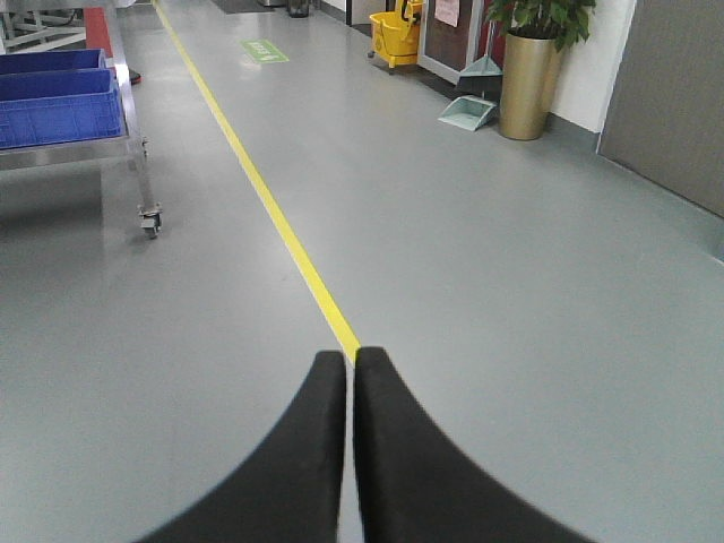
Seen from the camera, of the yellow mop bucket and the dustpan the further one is the yellow mop bucket.
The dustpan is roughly 0.3 m across.
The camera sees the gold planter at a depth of 2.8 m.
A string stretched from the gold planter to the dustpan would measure 0.5 m.
